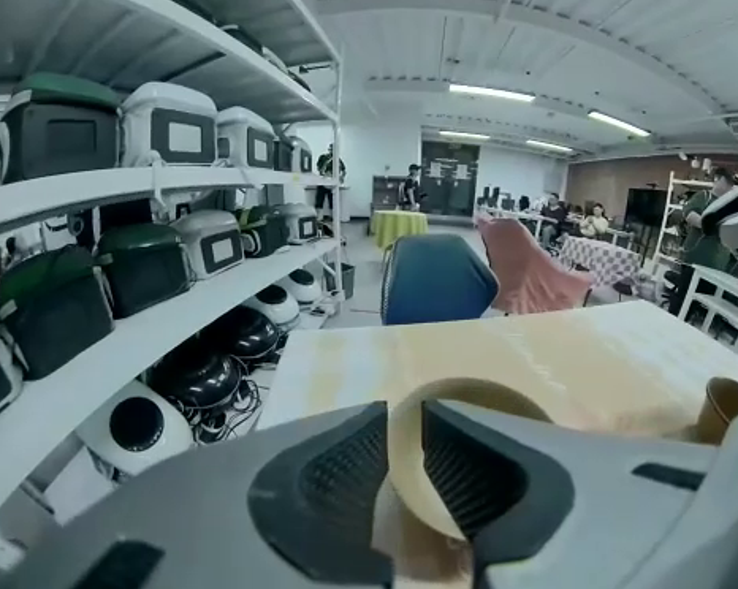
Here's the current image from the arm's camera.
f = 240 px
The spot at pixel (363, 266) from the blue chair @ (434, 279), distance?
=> 7.3 ft
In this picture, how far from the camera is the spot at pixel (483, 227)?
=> 4.4 ft
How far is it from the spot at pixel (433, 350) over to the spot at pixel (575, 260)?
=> 9.3 ft
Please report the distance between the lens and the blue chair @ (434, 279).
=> 2.4 ft
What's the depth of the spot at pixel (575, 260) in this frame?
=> 6.7 ft
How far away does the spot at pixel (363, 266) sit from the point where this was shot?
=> 9.6 ft
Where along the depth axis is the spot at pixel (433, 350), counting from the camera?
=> 0.9 ft
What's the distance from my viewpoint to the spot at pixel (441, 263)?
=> 2.4 ft
